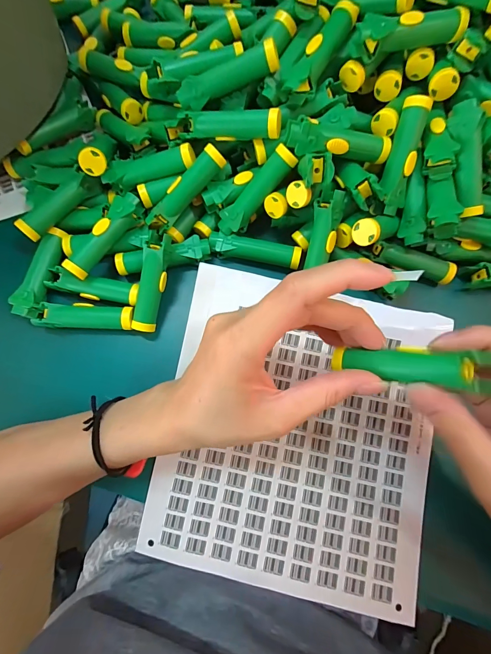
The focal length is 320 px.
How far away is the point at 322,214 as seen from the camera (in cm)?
25.0

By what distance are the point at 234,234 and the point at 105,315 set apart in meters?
0.13

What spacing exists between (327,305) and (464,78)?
8.97 inches

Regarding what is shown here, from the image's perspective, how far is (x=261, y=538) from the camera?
24.0 centimetres

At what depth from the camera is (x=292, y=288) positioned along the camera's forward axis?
14.3cm

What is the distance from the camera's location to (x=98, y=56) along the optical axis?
29.2 centimetres

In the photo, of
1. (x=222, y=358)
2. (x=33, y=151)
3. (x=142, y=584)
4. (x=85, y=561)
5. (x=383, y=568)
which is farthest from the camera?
(x=85, y=561)

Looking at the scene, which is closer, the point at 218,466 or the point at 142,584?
the point at 218,466

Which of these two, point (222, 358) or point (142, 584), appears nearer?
point (222, 358)

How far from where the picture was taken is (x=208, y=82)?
0.25m

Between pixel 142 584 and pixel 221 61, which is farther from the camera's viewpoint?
pixel 142 584

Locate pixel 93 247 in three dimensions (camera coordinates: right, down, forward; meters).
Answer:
(-0.124, -0.064, 0.257)

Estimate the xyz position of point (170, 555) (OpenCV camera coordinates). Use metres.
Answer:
(-0.057, 0.174, 0.241)

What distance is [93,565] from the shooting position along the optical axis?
15.13 inches

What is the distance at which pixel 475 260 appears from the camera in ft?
0.91

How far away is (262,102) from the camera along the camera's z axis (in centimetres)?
25.6

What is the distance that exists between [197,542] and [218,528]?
19 mm

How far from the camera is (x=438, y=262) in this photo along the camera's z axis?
27.0cm

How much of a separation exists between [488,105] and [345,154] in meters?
0.11

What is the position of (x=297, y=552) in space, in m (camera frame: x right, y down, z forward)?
(0.039, 0.170, 0.238)

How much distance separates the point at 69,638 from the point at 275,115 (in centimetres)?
41.9

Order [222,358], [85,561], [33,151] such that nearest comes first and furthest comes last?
[222,358]
[33,151]
[85,561]

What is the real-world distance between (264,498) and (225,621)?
0.17 metres
